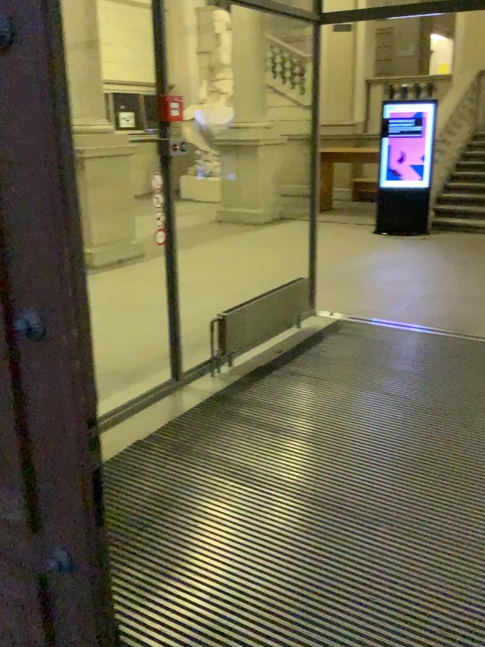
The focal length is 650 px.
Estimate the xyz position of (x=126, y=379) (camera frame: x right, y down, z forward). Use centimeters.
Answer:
(-74, 36, 414)

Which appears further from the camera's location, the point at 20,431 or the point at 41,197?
the point at 20,431

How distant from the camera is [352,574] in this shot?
237 cm

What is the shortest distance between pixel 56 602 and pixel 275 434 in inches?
80.8

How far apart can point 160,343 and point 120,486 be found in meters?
1.88

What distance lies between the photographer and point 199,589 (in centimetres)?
231

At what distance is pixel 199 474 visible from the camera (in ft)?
10.0

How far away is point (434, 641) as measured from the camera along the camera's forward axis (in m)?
2.06

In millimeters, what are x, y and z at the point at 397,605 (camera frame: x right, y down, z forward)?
(526, 954, 2214)

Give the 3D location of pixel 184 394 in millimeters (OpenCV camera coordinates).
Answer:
(-348, 431, 3919)

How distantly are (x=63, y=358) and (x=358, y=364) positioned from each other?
330cm

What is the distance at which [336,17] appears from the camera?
4.70 metres

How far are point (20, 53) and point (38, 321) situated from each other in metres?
0.48

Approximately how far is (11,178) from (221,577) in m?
1.71

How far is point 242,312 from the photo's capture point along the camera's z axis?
451cm

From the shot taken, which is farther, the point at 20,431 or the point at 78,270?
the point at 20,431

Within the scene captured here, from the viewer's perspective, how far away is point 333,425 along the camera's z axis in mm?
3510

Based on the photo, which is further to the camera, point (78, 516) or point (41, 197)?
point (78, 516)

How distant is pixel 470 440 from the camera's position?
10.8 ft

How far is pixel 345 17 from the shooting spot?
15.4 ft

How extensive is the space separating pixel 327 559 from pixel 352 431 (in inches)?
41.8
